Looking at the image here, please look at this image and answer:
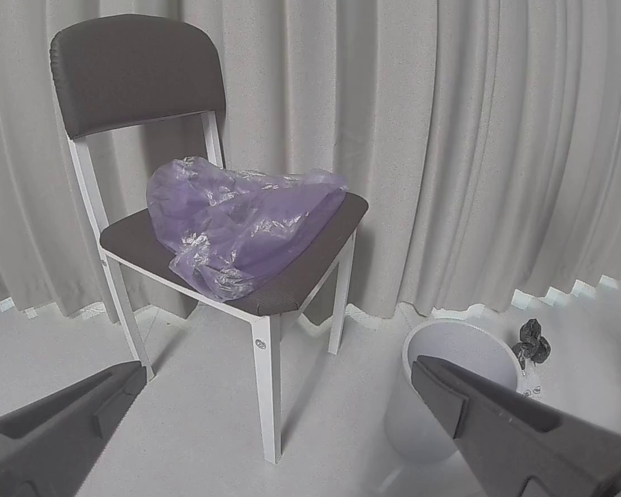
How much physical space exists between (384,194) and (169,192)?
0.54 metres

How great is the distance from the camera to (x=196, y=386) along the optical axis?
66.0 cm

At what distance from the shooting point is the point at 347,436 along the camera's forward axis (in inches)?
23.02

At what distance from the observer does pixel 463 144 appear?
25.84 inches

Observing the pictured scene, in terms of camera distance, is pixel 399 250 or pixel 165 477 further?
pixel 399 250

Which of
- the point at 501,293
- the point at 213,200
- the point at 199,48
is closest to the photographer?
the point at 213,200

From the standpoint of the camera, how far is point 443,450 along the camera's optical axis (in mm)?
499

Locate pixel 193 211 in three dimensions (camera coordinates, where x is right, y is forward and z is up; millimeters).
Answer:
(-166, 390, 51)

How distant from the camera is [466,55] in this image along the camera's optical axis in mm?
566

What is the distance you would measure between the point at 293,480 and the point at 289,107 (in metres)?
0.83

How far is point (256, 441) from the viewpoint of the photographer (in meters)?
0.56

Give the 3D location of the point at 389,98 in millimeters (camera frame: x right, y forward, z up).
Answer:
(196, 637, 351)

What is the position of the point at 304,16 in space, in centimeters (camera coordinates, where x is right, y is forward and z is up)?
(0.0, 53.2, 51.2)

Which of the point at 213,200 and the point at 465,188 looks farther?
the point at 465,188

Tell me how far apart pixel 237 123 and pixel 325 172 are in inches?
10.34

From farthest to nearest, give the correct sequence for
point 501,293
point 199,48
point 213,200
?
point 501,293 > point 199,48 > point 213,200

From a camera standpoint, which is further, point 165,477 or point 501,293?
point 501,293

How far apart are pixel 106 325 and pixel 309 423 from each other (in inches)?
27.01

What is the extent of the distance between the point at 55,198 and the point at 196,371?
61.3cm

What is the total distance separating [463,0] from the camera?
503 millimetres

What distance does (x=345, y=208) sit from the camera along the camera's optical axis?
0.52 m

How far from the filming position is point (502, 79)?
0.57 m

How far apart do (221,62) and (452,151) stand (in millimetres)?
613
